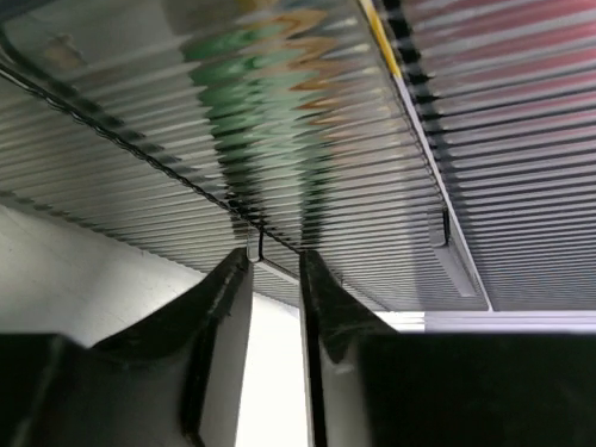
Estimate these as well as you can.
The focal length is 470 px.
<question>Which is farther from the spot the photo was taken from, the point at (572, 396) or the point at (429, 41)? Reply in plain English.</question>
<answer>The point at (429, 41) is more distant.</answer>
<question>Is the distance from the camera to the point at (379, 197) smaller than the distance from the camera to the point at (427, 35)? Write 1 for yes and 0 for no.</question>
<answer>0</answer>
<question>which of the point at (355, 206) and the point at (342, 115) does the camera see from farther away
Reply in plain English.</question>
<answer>The more distant is the point at (355, 206).</answer>
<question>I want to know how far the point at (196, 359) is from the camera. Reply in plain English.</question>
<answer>Close to 0.070 m.</answer>
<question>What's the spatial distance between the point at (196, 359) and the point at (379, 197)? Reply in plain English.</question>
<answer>Roughly 0.060 m.</answer>
